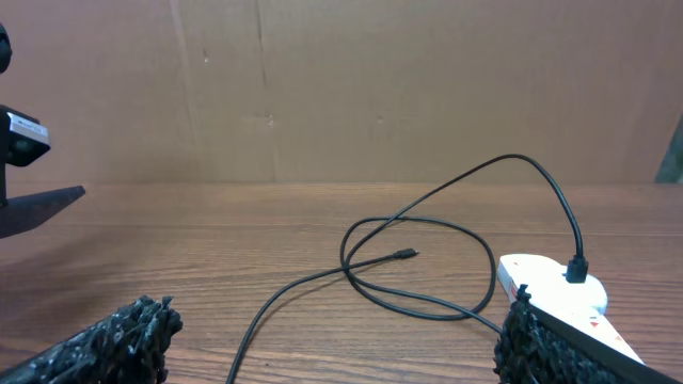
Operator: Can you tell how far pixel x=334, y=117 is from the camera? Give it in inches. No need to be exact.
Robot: 24 inches
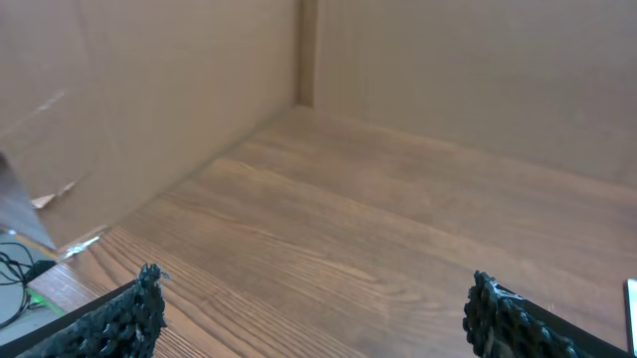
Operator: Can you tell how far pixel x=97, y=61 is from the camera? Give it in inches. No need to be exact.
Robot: 19 inches
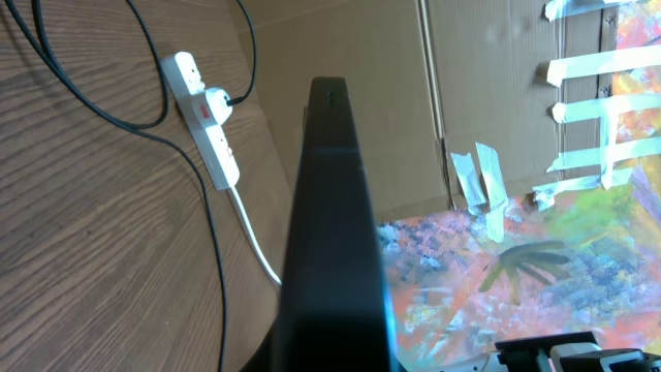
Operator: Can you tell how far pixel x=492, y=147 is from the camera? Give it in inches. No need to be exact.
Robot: 36 inches
